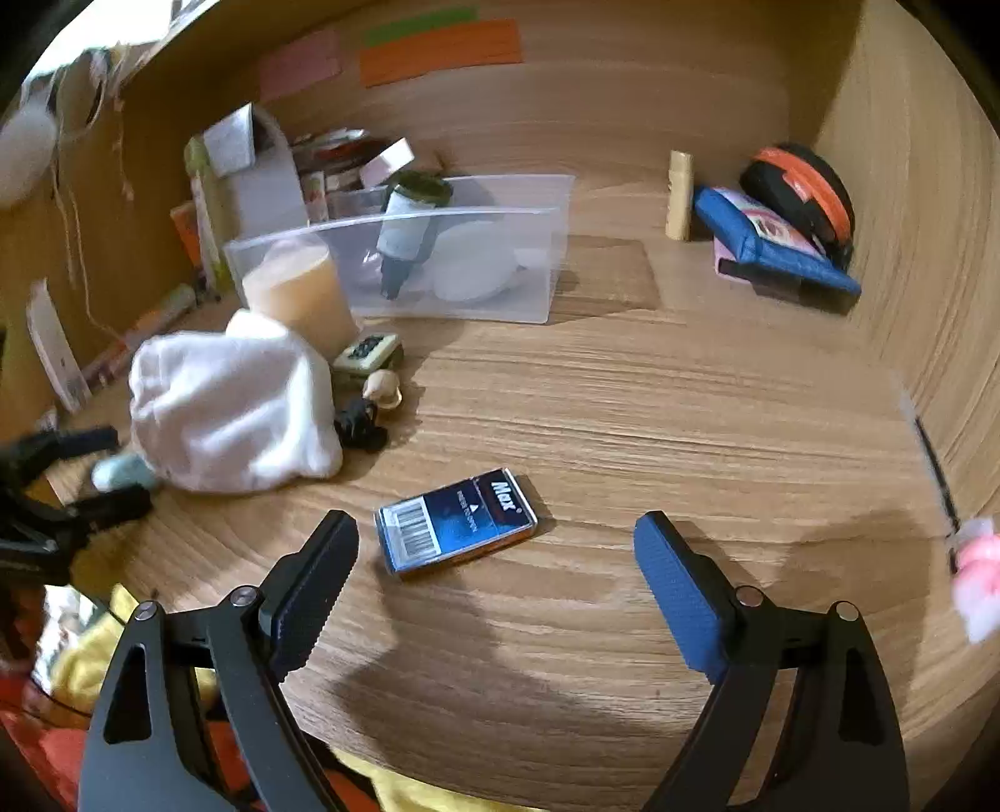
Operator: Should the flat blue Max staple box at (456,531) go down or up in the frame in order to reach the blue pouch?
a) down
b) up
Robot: b)
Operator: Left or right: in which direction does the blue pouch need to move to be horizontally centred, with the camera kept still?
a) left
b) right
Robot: a)
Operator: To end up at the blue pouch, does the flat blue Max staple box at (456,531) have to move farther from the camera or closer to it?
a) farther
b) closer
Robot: a)
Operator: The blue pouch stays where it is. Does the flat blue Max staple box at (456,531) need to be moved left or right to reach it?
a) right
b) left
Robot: a)
